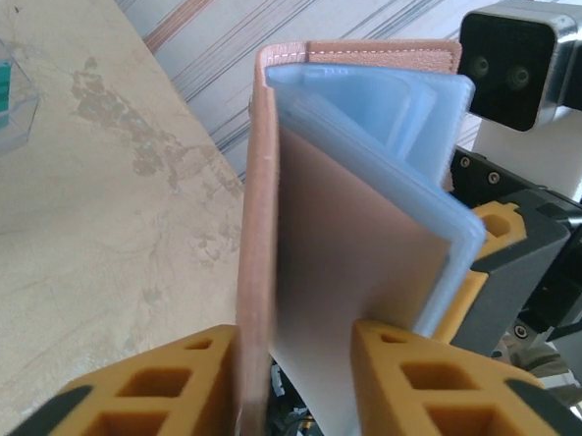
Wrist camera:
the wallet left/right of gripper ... Right
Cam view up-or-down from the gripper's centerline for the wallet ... Up
